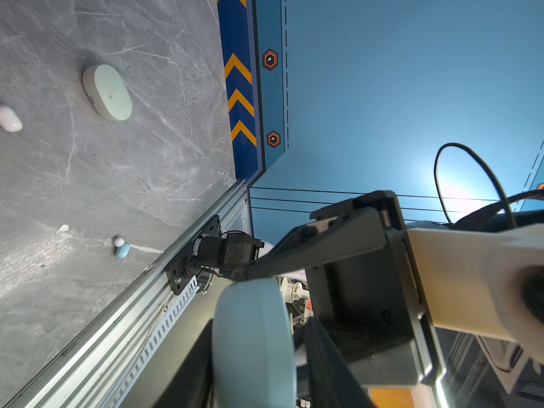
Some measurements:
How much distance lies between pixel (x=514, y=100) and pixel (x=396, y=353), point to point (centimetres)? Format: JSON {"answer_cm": 70.4}
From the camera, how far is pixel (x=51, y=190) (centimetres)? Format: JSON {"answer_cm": 23.7}
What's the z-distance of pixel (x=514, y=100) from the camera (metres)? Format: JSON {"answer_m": 0.532}
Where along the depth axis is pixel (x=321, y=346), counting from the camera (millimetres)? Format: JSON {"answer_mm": 82}
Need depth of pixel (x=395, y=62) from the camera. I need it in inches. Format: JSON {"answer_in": 21.7}
